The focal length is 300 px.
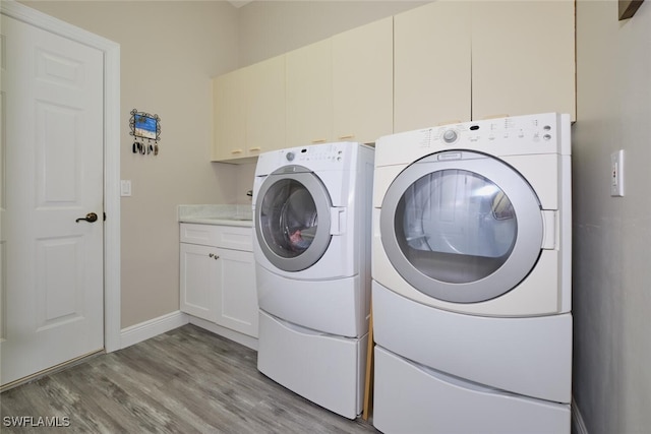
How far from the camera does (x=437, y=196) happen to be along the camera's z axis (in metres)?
1.11

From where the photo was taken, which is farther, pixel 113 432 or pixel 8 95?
pixel 8 95

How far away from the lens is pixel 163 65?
224 cm

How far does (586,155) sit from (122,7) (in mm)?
2807

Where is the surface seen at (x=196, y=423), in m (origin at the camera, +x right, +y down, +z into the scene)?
(-0.58, 0.94, 1.34)

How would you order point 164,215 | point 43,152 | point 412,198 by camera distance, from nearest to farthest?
point 412,198
point 43,152
point 164,215

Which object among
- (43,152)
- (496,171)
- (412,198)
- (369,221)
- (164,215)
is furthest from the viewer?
(164,215)

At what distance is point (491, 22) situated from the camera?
1.47m

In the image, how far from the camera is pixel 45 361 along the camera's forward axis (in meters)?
1.72

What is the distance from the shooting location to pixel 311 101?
203cm

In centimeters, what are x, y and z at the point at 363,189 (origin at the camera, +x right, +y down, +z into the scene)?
(18, -13, 138)

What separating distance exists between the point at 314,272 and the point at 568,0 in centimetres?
166

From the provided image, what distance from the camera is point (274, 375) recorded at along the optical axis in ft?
5.25

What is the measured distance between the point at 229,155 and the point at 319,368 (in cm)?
183

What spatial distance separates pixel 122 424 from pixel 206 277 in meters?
0.99

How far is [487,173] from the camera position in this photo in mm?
980

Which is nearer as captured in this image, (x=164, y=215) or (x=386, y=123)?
(x=386, y=123)

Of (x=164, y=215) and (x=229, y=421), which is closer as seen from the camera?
(x=229, y=421)

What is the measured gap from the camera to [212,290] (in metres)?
2.16

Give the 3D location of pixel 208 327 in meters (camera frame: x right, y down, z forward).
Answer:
(-0.91, 0.86, 2.30)

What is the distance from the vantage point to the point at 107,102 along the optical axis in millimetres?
1938

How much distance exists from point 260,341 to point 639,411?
4.91 feet

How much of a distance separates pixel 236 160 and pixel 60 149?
1.16 meters
